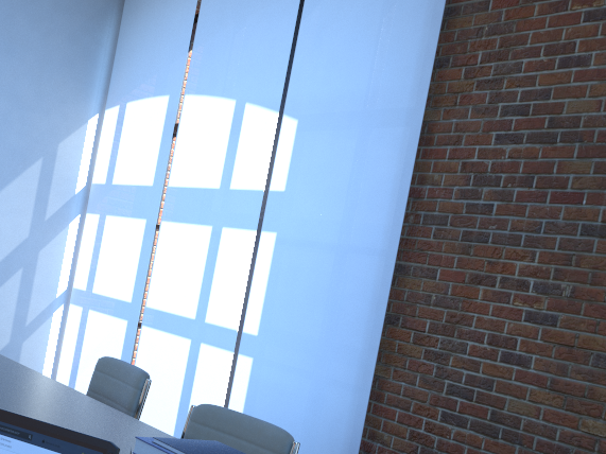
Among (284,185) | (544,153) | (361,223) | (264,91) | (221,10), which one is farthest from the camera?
(221,10)

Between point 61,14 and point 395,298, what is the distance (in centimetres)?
425

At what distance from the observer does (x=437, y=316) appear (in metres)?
4.54

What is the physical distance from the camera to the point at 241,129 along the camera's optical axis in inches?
240

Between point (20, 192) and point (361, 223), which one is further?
point (20, 192)

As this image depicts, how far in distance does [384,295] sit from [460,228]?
0.52 m

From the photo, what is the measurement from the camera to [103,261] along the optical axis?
7.32m

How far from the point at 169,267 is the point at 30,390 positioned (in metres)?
3.06

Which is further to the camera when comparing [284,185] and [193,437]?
[284,185]

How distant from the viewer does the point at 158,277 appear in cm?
659

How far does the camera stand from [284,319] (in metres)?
5.35

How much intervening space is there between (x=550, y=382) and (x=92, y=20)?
5.28m

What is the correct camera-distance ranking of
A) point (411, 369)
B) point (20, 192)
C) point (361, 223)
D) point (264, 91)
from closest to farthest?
point (411, 369)
point (361, 223)
point (264, 91)
point (20, 192)

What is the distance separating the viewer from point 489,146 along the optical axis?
4499mm

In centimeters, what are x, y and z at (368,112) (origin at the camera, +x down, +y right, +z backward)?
(-60, 35, -512)

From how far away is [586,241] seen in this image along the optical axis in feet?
13.0

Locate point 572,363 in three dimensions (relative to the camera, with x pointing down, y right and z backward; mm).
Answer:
(565, 1115, -3890)

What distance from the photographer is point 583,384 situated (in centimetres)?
383

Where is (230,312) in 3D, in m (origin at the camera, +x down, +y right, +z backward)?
(0.53, -0.45, -5.79)

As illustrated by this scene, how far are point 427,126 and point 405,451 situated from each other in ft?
5.37

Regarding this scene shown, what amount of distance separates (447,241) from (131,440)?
221 cm

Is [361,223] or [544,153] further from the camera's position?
[361,223]

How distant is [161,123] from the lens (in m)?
6.97
